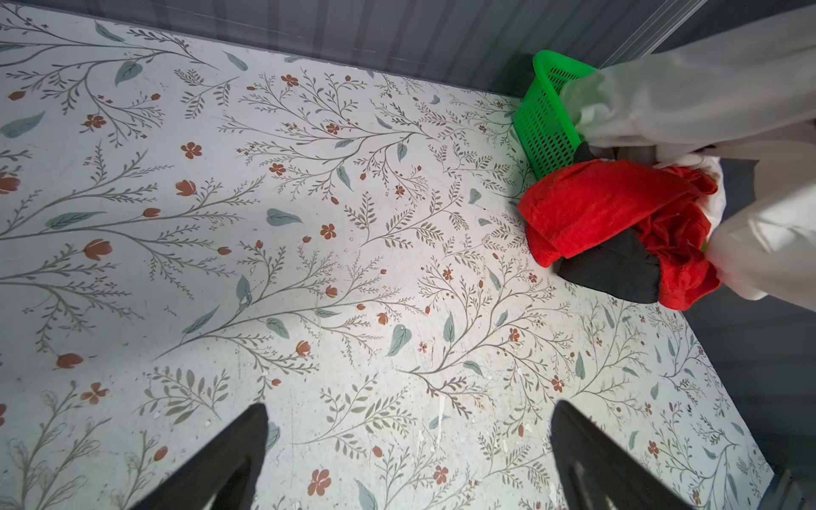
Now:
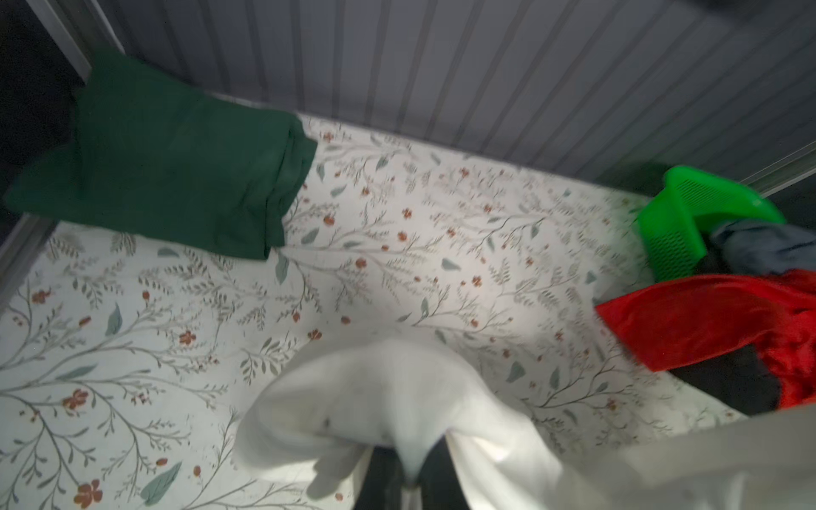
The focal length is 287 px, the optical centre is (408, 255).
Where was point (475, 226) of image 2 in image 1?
[316, 155]
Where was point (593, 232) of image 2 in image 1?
[471, 143]
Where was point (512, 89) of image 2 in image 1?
out of view
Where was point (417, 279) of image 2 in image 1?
[224, 251]
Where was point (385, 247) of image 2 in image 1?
[152, 212]
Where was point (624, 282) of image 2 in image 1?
[509, 194]
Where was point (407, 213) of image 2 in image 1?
[192, 150]
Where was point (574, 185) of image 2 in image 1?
[443, 90]
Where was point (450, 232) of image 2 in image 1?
[276, 169]
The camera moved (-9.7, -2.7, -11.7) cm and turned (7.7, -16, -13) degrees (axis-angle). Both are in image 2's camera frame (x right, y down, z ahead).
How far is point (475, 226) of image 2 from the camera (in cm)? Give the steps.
Match in image 1: (316, 155)
Lens distortion: small
With the camera's turn undone = (316, 155) rotated by (-7.7, 16, 13) degrees = (419, 191)
Parallax in x = 419 - 475 = -56 px
Pixels from centre = 419 - 408 = 11 px
Depth = (focal length · move right - pixels from centre · move ahead) / parallax = (287 · (-9.7) - 11 · (-11.7)) / (-56) = (-2783.9 - (-128.7)) / (-56) = -2655.2 / (-56) = 47.4 cm
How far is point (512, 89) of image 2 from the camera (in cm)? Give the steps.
Match in image 1: out of view, so can't triangulate
Estimated depth ≈ 45.8 cm
